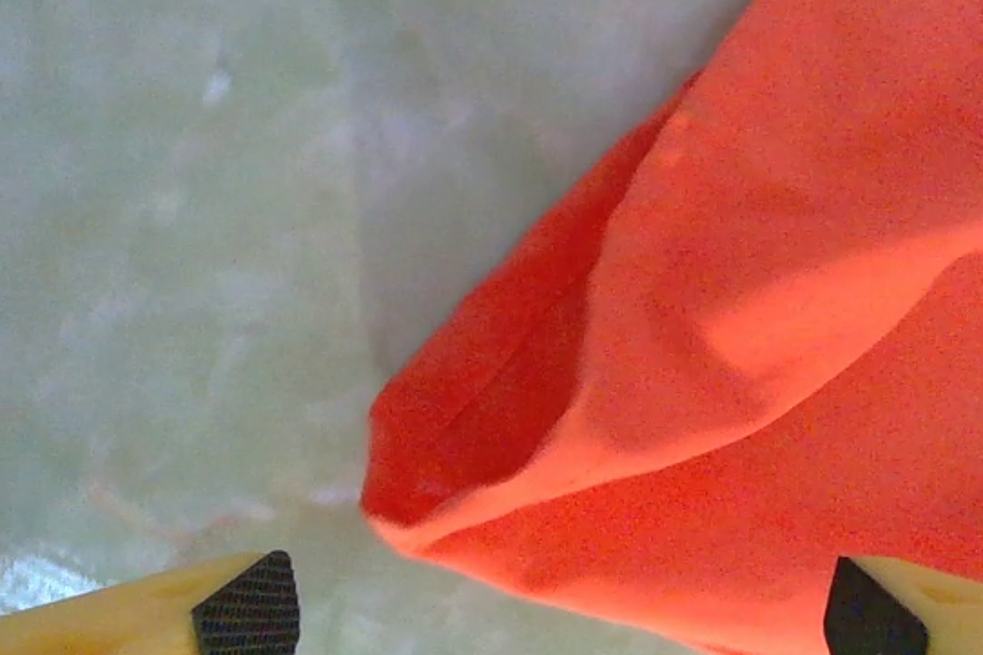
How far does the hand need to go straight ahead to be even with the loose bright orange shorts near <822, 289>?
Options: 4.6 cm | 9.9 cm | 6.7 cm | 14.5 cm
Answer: 9.9 cm
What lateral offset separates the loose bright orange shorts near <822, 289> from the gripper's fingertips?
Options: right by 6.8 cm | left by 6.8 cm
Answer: right by 6.8 cm
